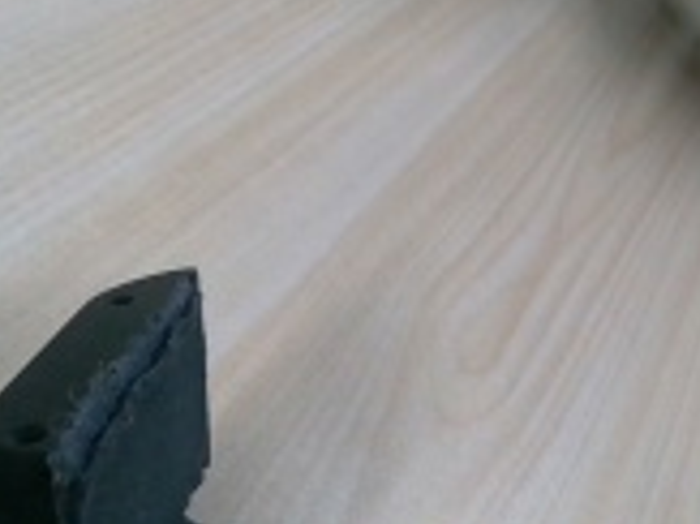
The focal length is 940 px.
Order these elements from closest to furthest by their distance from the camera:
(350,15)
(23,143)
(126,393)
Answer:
1. (126,393)
2. (23,143)
3. (350,15)

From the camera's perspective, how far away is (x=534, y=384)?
185 mm

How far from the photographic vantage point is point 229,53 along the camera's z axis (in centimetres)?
18.7

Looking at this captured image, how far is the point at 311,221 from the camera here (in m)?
0.175

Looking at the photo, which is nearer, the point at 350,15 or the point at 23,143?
the point at 23,143

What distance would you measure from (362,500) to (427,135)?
0.092 metres

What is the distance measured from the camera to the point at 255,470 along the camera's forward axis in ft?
0.460

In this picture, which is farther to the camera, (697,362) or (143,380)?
(697,362)

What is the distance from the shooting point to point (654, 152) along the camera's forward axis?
269 mm

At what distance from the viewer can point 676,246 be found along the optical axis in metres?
0.247

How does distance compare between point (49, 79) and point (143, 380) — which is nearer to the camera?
point (143, 380)

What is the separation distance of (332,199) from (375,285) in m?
0.019

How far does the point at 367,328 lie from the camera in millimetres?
168

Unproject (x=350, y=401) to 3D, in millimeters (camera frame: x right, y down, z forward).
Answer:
(0, 23, 157)

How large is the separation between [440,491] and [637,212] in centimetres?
11.9

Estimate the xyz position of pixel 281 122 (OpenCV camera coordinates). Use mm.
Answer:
(-13, -27, 185)

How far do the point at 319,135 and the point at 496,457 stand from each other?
7.2 centimetres

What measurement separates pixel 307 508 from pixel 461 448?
0.117 ft

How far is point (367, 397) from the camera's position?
0.160 metres

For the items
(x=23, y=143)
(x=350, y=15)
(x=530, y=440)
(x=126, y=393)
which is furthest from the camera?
(x=350, y=15)

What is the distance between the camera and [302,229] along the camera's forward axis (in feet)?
0.568

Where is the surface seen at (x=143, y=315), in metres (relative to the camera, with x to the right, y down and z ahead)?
(-0.016, 0.004, 0.075)

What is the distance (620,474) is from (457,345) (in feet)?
0.145
